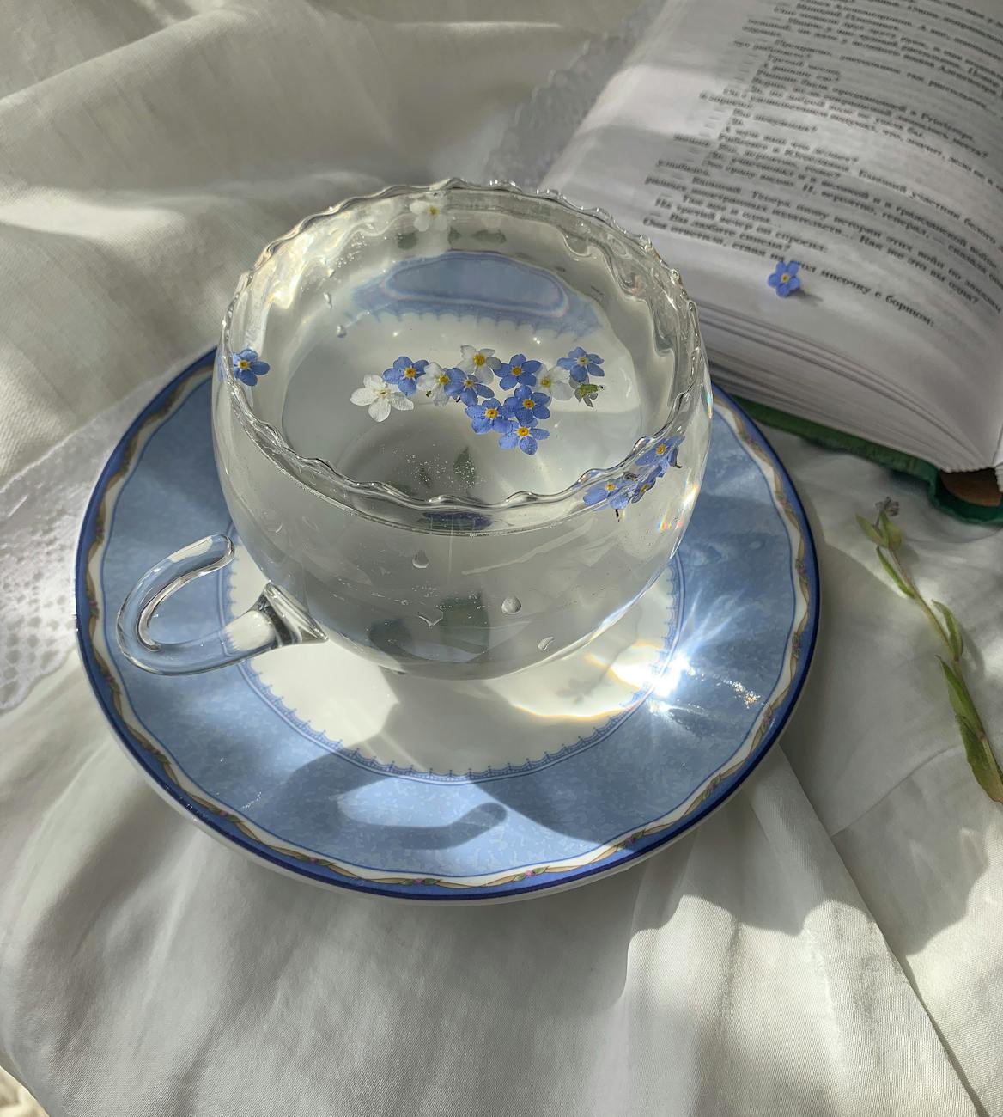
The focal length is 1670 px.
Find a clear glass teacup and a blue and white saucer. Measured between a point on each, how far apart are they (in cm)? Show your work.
Clear glass teacup: pixel (445, 435), depth ≈ 34.8 cm
Blue and white saucer: pixel (434, 740), depth ≈ 33.7 cm
Gap across the image ≈ 6.2 cm
Depth gap = 34.8 - 33.7 = 1.1 cm
Total distance = √(gap across the image² + depth gap²) = √(6.2² + 1.1²) = 6.3 cm
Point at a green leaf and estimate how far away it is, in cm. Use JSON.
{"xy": [973, 735], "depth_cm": 34.0}
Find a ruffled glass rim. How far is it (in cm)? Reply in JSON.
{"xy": [449, 501], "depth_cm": 29.0}
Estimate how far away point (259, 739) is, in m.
0.332
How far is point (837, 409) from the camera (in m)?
0.411
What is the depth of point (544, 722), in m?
0.340
